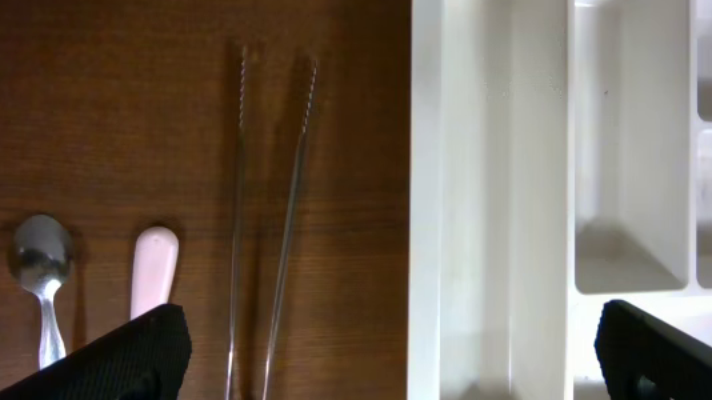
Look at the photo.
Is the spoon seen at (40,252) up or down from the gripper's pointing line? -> Down.
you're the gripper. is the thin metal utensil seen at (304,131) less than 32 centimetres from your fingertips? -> Yes.
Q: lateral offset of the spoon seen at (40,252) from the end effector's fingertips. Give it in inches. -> 7.5 inches to the left.
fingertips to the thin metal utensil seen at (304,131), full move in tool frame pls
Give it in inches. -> 2.1 inches to the left, 0.8 inches down, 6.9 inches forward.
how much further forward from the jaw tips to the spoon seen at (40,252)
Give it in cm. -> About 11.7 centimetres.
